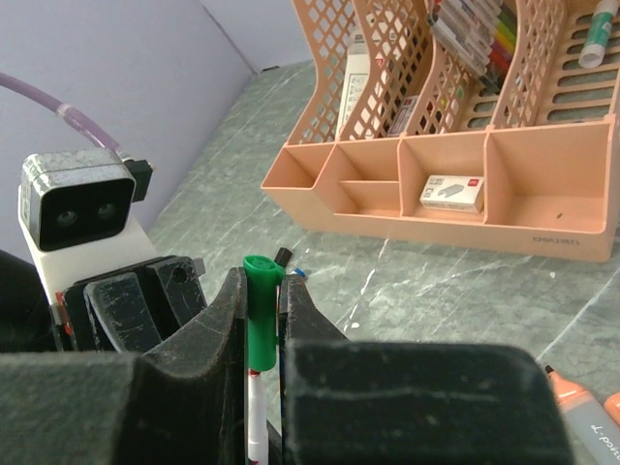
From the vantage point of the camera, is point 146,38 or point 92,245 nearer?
point 92,245

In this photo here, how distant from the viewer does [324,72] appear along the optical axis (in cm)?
53.9

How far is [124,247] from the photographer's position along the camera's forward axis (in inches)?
8.33

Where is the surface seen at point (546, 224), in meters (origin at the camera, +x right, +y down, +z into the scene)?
(0.204, -0.007, 0.371)

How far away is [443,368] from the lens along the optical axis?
34 mm

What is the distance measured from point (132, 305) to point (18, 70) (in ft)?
2.107

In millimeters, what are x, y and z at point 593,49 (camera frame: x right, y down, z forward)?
(276, -179, 420)

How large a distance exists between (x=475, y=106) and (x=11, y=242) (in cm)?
70.2

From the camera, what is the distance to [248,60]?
0.919 m

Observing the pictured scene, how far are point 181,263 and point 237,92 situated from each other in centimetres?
79.5

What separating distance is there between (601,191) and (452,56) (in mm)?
205

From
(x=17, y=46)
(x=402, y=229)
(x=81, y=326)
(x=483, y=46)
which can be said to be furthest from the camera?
(x=17, y=46)

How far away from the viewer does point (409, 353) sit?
35 mm

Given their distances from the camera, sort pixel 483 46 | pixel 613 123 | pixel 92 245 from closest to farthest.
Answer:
1. pixel 92 245
2. pixel 613 123
3. pixel 483 46

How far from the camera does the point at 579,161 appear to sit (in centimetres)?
33.3

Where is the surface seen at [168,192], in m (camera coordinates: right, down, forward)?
(-0.284, -0.080, 0.824)

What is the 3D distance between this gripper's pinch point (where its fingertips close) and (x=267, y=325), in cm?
5.6

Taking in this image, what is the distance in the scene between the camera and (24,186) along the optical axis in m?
0.174

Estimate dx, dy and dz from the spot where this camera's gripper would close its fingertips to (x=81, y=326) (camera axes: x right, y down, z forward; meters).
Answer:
(-0.087, 0.024, 0.031)

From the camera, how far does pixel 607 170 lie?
0.967 ft

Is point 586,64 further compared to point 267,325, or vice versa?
point 586,64

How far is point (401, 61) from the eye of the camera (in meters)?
0.534

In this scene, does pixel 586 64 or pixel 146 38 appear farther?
pixel 146 38

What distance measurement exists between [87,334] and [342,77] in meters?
0.466

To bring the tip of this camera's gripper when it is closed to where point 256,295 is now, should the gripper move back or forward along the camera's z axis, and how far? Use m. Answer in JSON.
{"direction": "back", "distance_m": 0.033}

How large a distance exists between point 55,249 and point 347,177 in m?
0.329

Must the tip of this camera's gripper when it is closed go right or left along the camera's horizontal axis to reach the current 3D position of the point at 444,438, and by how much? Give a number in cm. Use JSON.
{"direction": "right", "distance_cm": 2.3}
